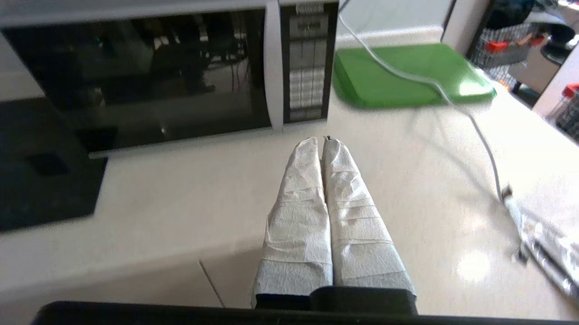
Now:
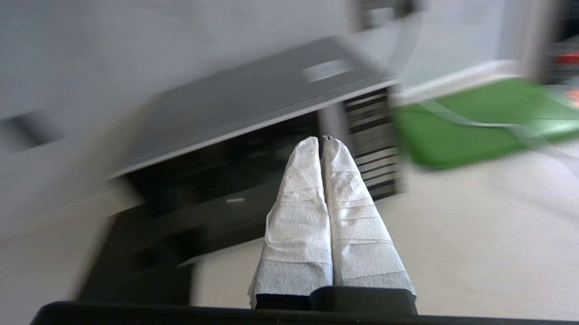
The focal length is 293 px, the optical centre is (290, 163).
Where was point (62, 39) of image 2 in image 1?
out of view
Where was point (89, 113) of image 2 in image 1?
out of view
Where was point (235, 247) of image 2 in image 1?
[151, 152]
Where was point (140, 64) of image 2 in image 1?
out of view
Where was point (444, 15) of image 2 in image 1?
out of view
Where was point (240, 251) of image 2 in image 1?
[156, 156]
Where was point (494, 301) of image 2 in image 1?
[381, 217]
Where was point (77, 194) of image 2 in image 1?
out of view
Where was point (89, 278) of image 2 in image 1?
out of view
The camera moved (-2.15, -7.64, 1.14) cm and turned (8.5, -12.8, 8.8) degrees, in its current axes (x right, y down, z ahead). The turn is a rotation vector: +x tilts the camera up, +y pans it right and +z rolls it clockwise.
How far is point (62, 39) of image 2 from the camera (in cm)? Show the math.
Same point in image 1: out of view, so can't triangulate
Depth ≈ 68.4 cm
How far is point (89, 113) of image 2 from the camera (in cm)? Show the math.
Same point in image 1: out of view, so can't triangulate
Depth ≈ 79.7 cm
